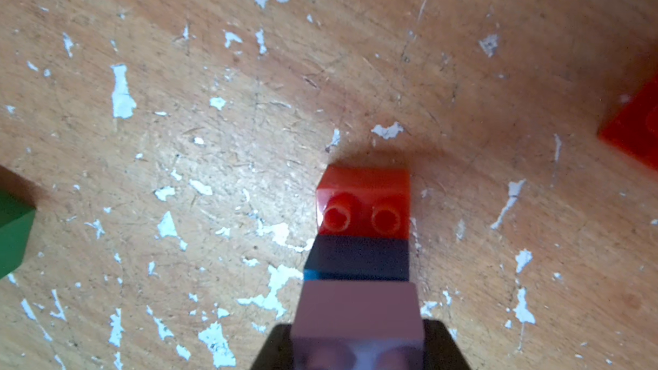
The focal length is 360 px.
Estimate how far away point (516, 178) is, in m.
0.136
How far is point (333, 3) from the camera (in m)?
0.125
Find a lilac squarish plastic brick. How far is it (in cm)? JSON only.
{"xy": [359, 312], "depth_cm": 9.1}
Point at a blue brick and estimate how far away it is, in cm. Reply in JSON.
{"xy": [356, 259], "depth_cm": 11.0}
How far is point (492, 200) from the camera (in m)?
0.139
